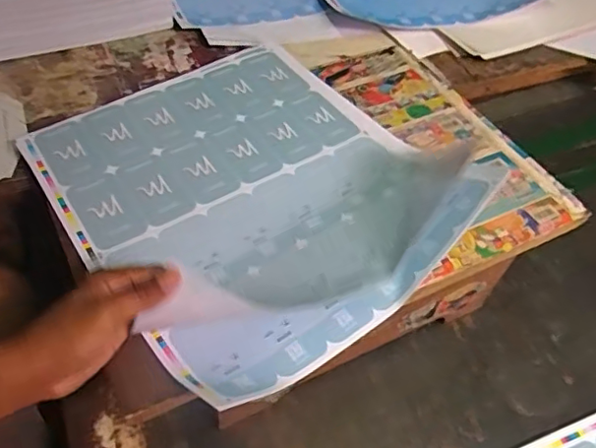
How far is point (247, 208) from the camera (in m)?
0.55
